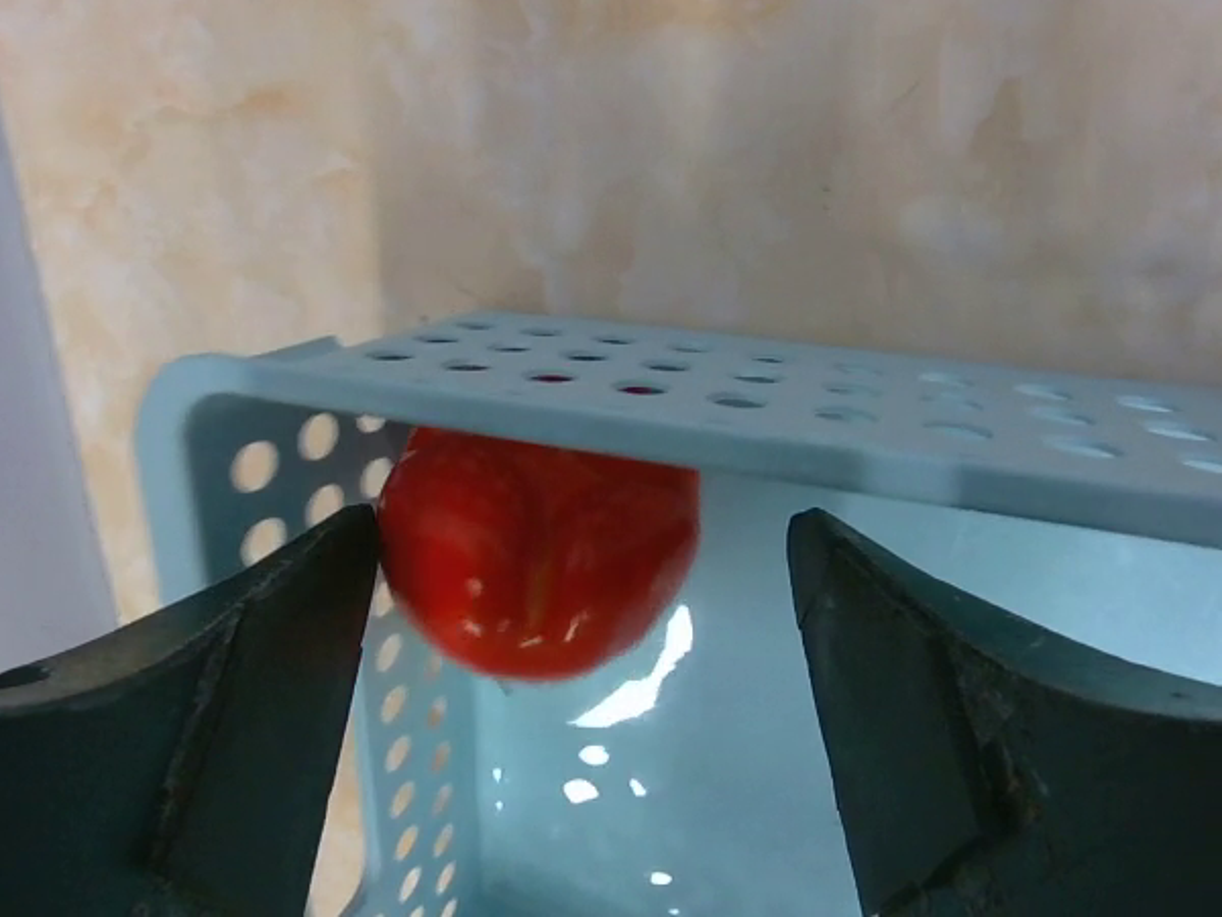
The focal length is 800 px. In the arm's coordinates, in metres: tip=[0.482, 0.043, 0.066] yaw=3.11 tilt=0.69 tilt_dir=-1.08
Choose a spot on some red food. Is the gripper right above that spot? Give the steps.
Red food: at (536, 559)
Where the gripper would land: (585, 531)
Error right in the image: about 0.001 m
Error up in the image: about 0.004 m
Image right, in the arm's axes = (cos(yaw), sin(yaw)) = (cos(3.11), sin(3.11)) = (-1.000, 0.032)
Image up, in the arm's axes = (-sin(yaw), cos(yaw)) = (-0.032, -1.000)
Move = error right * image right + error up * image up = 0.001 * (-1.000, 0.032) + 0.004 * (-0.032, -1.000) = (-0.001, -0.004) m
Goal = tip + move = (0.482, 0.043) + (-0.001, -0.004) = (0.481, 0.039) m
Distance to move = sqrt((-0.001)^2 + (-0.004)^2) = 0.004 m
Lined up (within 0.02 m)? 0.004 < 0.02, so yes
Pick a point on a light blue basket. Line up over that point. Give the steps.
Light blue basket: at (658, 785)
Where the gripper would land: (585, 531)
Error right in the image: about 0.002 m
Error up in the image: about -0.090 m
Image right, in the arm's axes = (cos(yaw), sin(yaw)) = (cos(3.11), sin(3.11)) = (-1.000, 0.032)
Image up, in the arm's axes = (-sin(yaw), cos(yaw)) = (-0.032, -1.000)
Move = error right * image right + error up * image up = 0.002 * (-1.000, 0.032) + (-0.090) * (-0.032, -1.000) = (0.001, 0.090) m
Goal = tip + move = (0.482, 0.043) + (0.001, 0.090) = (0.483, 0.133) m
Distance to move = sqrt(0.001^2 + 0.090^2) = 0.090 m
Lined up to begin with (within 0.02 m)? 0.090 >= 0.02, so no
